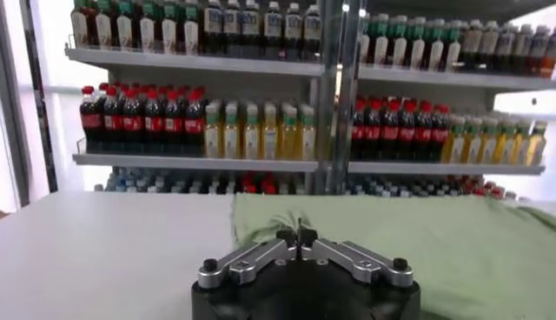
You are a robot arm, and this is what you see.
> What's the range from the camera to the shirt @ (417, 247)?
0.41 meters.
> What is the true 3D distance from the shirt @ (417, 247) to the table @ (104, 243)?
About 0.43 meters.
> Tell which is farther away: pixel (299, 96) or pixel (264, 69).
Pixel (299, 96) is further away.
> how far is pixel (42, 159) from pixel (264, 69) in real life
1.54 meters or so.
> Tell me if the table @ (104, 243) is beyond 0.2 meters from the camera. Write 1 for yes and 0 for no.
1
